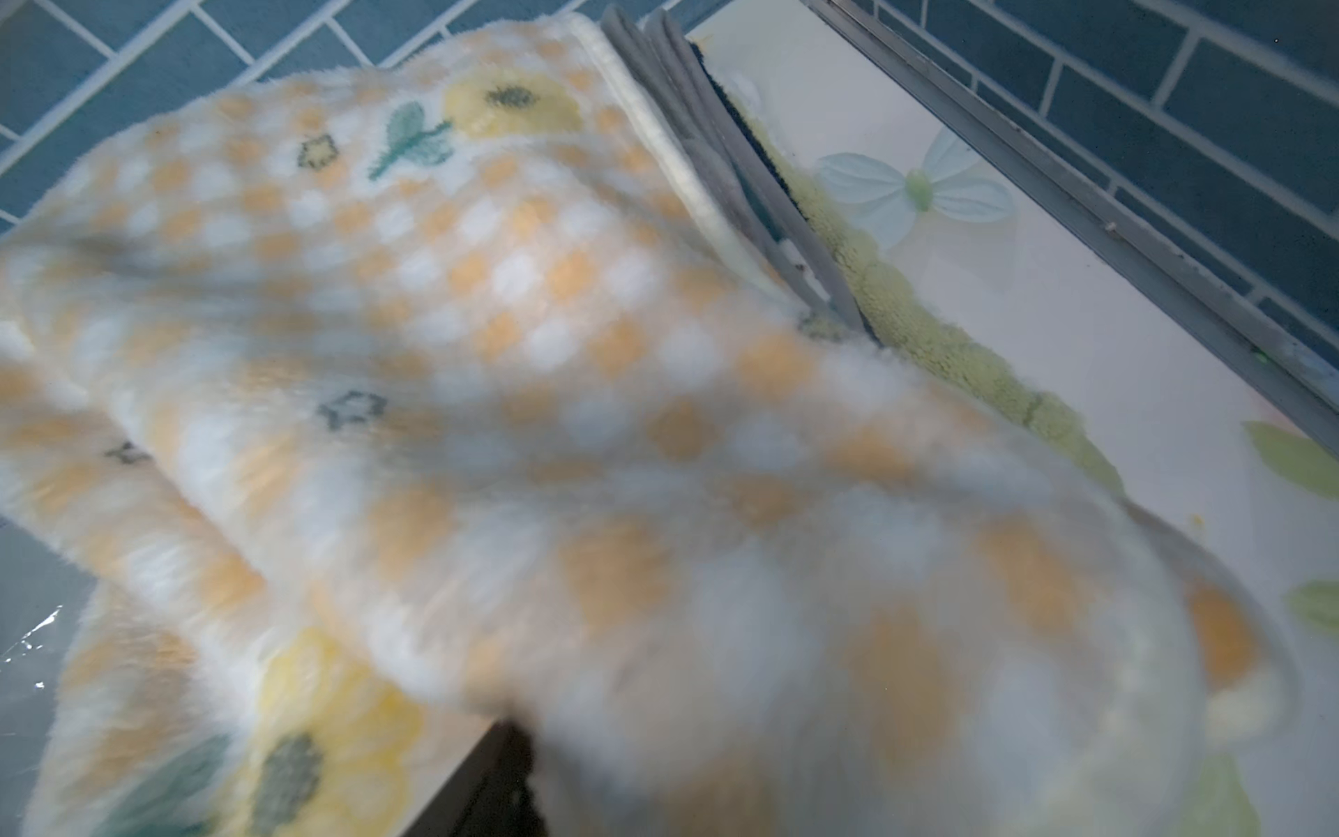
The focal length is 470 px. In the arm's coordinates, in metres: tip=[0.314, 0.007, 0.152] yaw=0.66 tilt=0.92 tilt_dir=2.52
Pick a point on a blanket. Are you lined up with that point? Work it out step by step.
Blanket: at (507, 363)
Where the gripper would land if it went straight down: (783, 672)
Error right in the picture ≈ -0.044 m
Error up in the picture ≈ 0.074 m
Picture right, in the arm's axes = (cos(yaw), sin(yaw)) = (cos(0.66), sin(0.66)) = (0.790, 0.613)
Picture up, in the arm's axes = (-sin(yaw), cos(yaw)) = (-0.613, 0.790)
Move = error right × picture right + error up × picture up = -0.044 × (0.790, 0.613) + 0.074 × (-0.613, 0.790) = (-0.080, 0.031) m
New position = tip + move = (0.314, 0.007) + (-0.080, 0.031) = (0.234, 0.038) m
Length of the move = √((-0.080)² + 0.031²) = 0.086 m
Lined up (within 0.02 m)? 0.086 ≥ 0.02, so no
